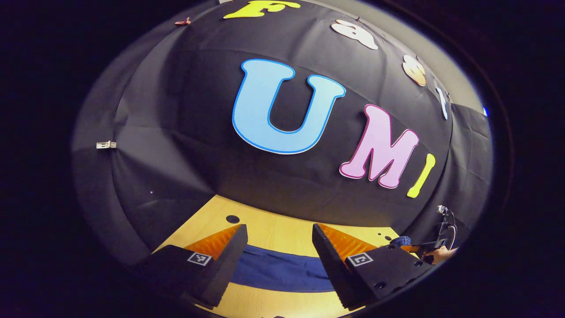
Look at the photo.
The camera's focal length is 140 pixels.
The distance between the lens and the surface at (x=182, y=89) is 365 millimeters.
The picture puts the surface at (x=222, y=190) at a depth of 568 millimeters.
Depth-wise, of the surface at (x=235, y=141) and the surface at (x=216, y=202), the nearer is the surface at (x=235, y=141).
